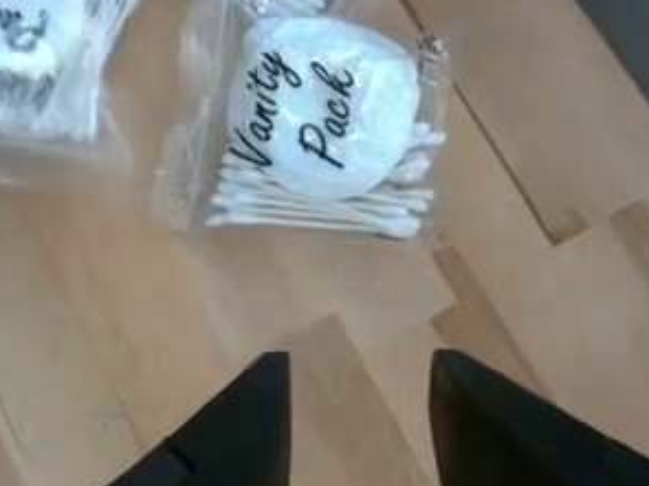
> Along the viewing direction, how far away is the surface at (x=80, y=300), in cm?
27.6 centimetres
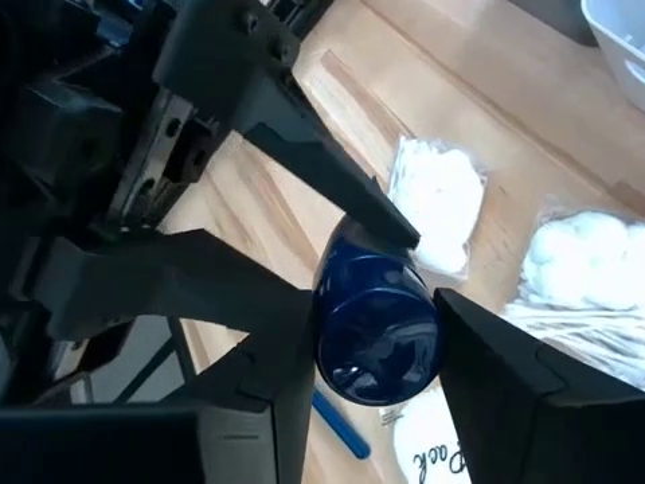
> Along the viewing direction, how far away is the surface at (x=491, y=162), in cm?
30.7 centimetres
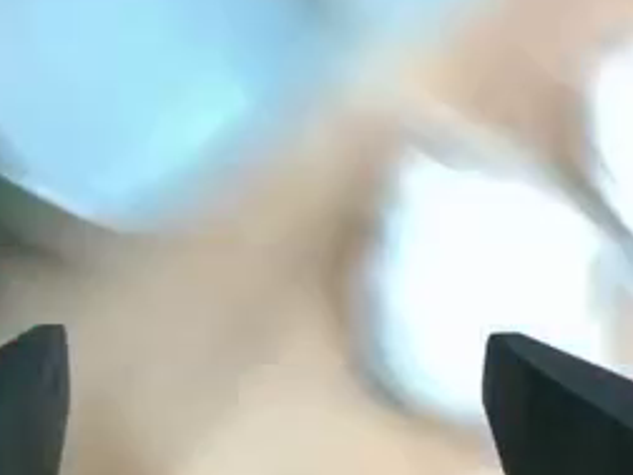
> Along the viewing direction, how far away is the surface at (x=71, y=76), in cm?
23.9 centimetres
